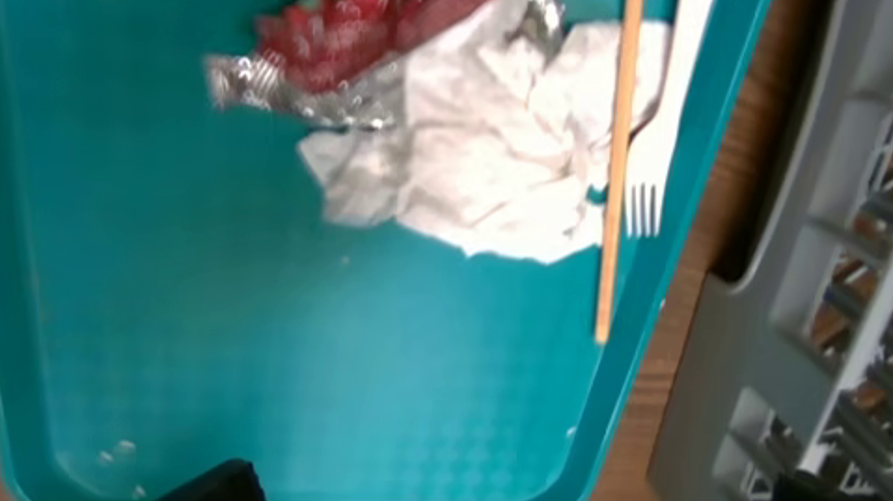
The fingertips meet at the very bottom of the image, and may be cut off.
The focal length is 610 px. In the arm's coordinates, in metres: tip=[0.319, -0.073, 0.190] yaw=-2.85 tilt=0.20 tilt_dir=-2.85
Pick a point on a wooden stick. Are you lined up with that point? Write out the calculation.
Wooden stick: at (625, 94)
Going straight down, the gripper lands at: (435, 186)
Gap right in the picture: about 0.085 m
Gap up in the picture: about 0.029 m
Picture right, in the arm's axes = (cos(yaw), sin(yaw)) = (cos(-2.85), sin(-2.85)) = (-0.958, -0.287)
Picture up, in the arm's axes = (-sin(yaw), cos(yaw)) = (0.287, -0.958)
Move = gap right * picture right + gap up * picture up = 0.085 * (-0.958, -0.287) + 0.029 * (0.287, -0.958) = (-0.073, -0.052) m
Target = tip + move = (0.319, -0.073) + (-0.073, -0.052) = (0.246, -0.125) m
Length of the move = sqrt((-0.073)^2 + (-0.052)^2) = 0.090 m
Lined up (within 0.02 m)? 0.090 >= 0.02, so no
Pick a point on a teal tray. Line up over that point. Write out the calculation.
Teal tray: at (211, 330)
Going straight down, the gripper lands at: (435, 186)
Gap right in the picture: about -0.105 m
Gap up in the picture: about -0.076 m
Picture right, in the arm's axes = (cos(yaw), sin(yaw)) = (cos(-2.85), sin(-2.85)) = (-0.958, -0.287)
Picture up, in the arm's axes = (-sin(yaw), cos(yaw)) = (0.287, -0.958)
Move = gap right * picture right + gap up * picture up = -0.105 * (-0.958, -0.287) + (-0.076) * (0.287, -0.958) = (0.079, 0.103) m
Target = tip + move = (0.319, -0.073) + (0.079, 0.103) = (0.398, 0.030) m
Length of the move = sqrt(0.079^2 + 0.103^2) = 0.130 m
Lined up before the move (within 0.02 m)? 0.130 >= 0.02, so no
